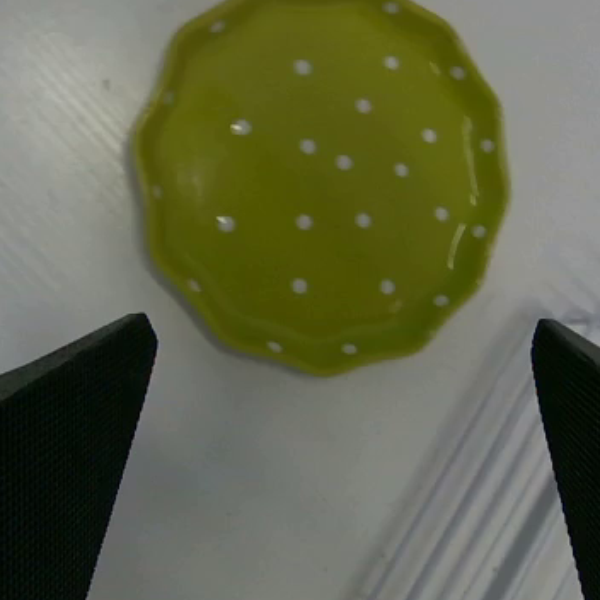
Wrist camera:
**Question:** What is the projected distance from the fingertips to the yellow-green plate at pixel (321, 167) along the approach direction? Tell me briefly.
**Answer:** Around 6.4 inches forward.

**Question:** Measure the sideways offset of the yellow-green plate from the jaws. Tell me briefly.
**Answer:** Something like 0.7 inches to the left.

